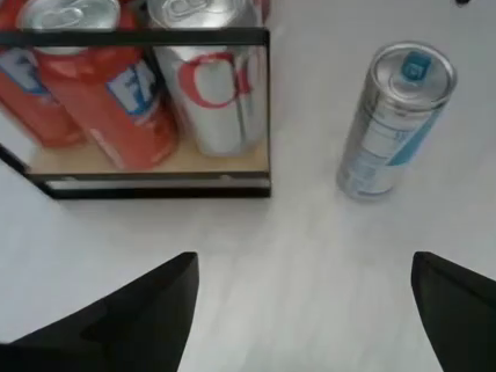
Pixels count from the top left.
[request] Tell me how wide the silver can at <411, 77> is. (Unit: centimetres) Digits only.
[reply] 4.7
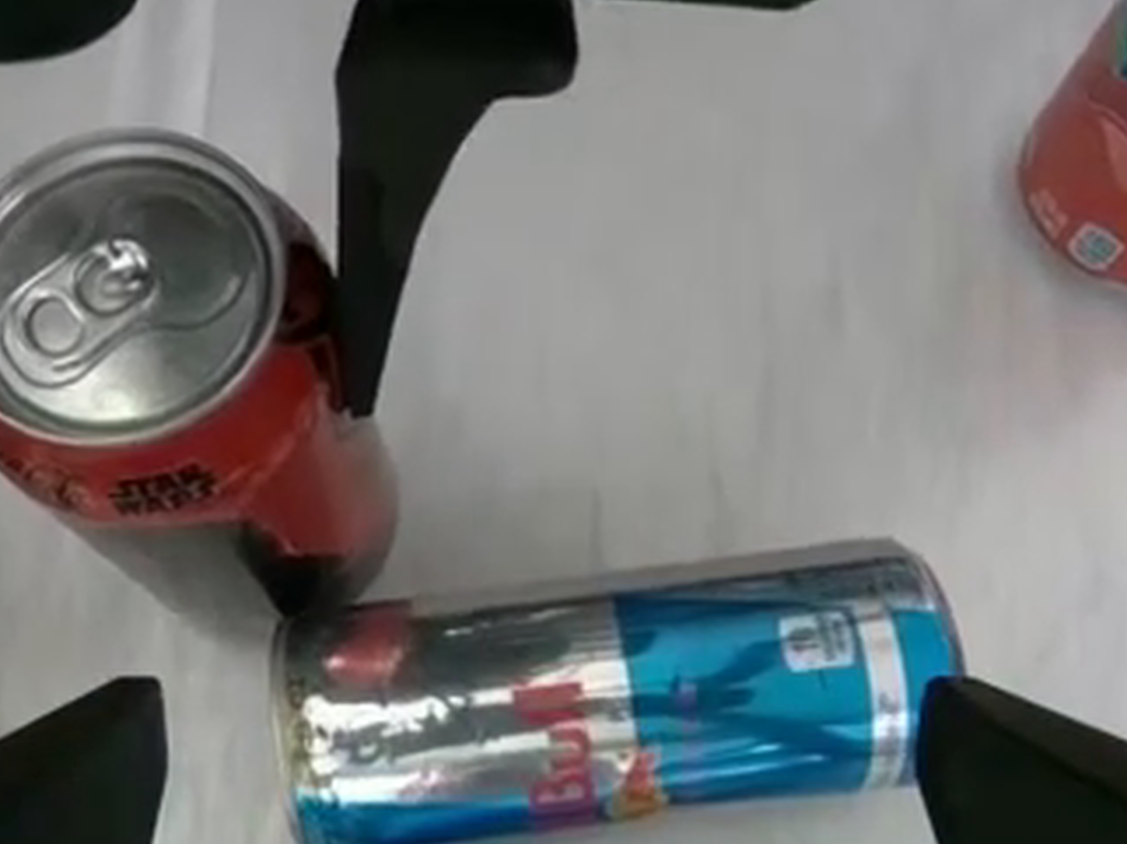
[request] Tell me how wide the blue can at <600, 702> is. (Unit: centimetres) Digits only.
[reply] 4.6
